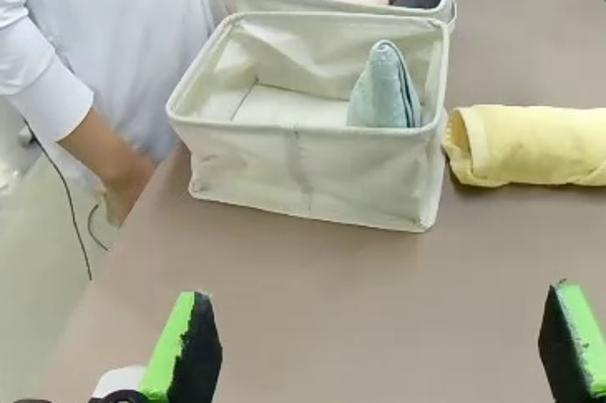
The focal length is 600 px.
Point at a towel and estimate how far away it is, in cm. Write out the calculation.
Position in the image: (497, 146)
Edge pixels: (543, 108), (543, 184)
Size in the image = 184 − 108 = 76 px
Real size ≈ 8.8 cm
Distance from the camera = focal length × real size ÷ size in the image = 600 × 8.8 ÷ 76 = 69.5 cm
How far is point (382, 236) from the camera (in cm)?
62.9
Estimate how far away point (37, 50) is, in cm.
60.9
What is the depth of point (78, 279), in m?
1.587
